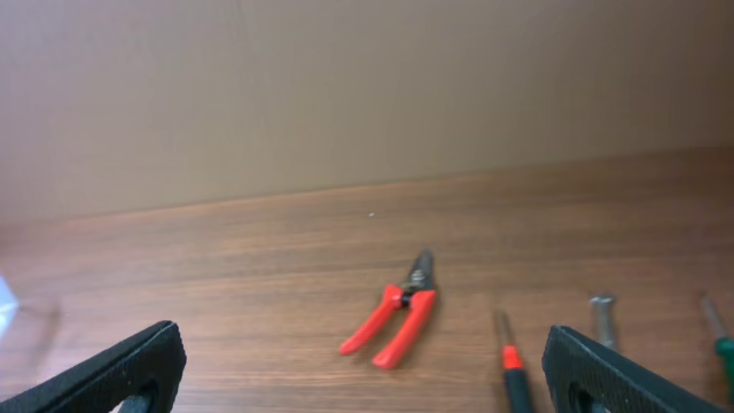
Nudge the silver wrench at 602,302 a little leftward in the picture: are the pliers at 411,294 and the silver wrench at 602,302 then further apart or closer together? -> closer together
To shift a digital zoom from framing the pliers at 411,294 to framing the silver wrench at 602,302, which horizontal direction must the view pan in the image, left or right? -> right
